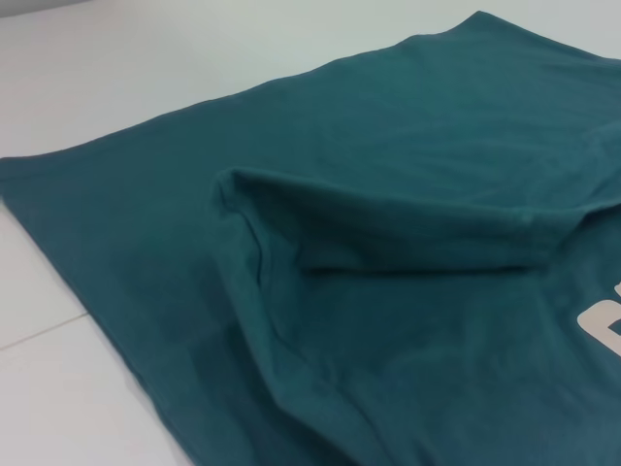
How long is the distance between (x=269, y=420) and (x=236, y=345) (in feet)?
0.157

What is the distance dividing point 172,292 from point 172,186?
4.35 inches

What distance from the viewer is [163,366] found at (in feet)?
0.926

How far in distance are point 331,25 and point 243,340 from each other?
0.481 metres

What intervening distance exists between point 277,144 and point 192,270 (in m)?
0.154

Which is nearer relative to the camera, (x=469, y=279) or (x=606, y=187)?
(x=469, y=279)

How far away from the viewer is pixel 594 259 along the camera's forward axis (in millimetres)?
333

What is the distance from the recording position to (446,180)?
405 mm

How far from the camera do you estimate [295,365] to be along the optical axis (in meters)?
0.277

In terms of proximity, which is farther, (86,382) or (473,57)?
(473,57)

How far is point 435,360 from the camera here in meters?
0.278

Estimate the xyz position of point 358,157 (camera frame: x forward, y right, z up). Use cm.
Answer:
(43.4, 4.0, 5.8)

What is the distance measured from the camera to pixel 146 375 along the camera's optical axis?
0.279 meters

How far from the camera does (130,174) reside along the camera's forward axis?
42.5 cm

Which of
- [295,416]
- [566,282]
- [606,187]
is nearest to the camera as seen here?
[295,416]

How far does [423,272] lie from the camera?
0.328m

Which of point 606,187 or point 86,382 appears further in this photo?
point 606,187

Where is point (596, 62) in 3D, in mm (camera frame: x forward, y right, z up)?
(562, 275, 164)

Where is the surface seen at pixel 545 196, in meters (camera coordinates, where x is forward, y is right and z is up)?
(0.384, 0.156, 0.026)

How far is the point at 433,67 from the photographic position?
22.11 inches

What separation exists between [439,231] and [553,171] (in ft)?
0.493

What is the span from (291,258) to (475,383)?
114mm

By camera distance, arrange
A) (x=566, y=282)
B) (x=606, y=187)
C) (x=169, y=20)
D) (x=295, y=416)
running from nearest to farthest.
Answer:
(x=295, y=416) < (x=566, y=282) < (x=606, y=187) < (x=169, y=20)
